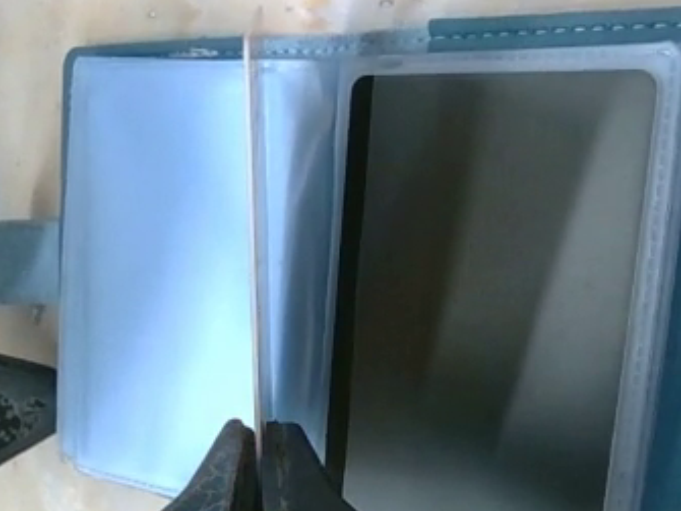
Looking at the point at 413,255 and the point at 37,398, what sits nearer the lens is the point at 413,255.
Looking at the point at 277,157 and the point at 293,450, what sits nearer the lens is the point at 293,450.
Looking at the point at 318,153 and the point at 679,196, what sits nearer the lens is the point at 679,196.
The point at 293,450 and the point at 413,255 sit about 4.8cm from each other.
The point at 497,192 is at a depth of 14.8cm.
